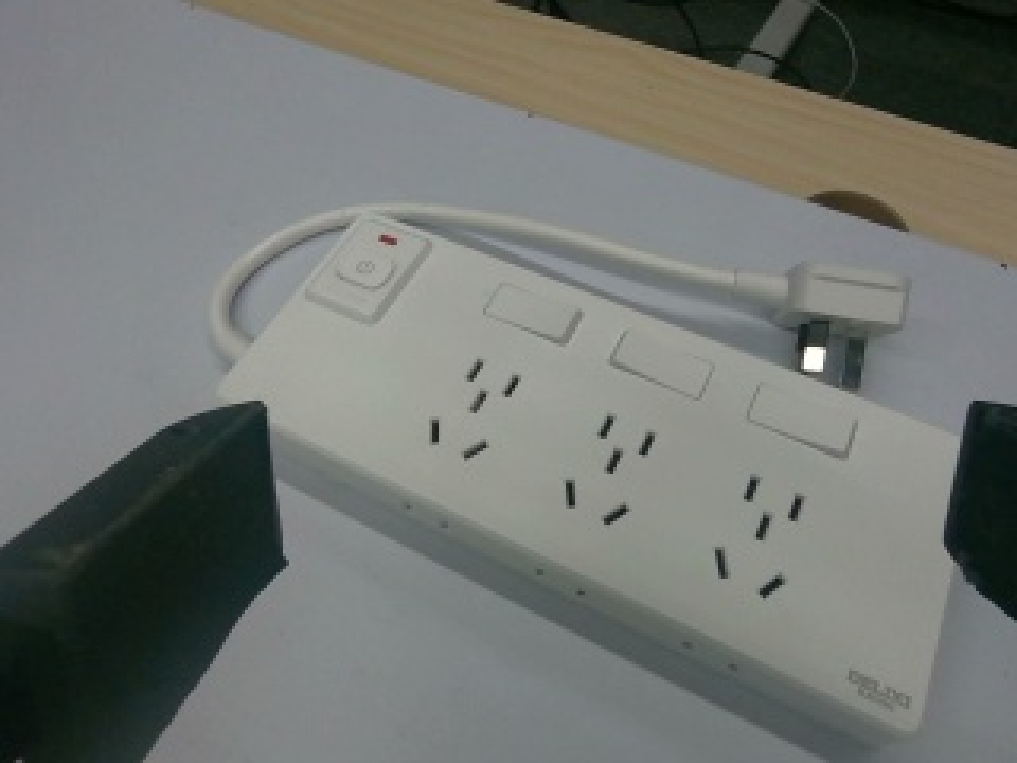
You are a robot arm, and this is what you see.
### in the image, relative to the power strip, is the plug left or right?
Right

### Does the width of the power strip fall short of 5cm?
No

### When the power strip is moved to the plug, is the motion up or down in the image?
Up

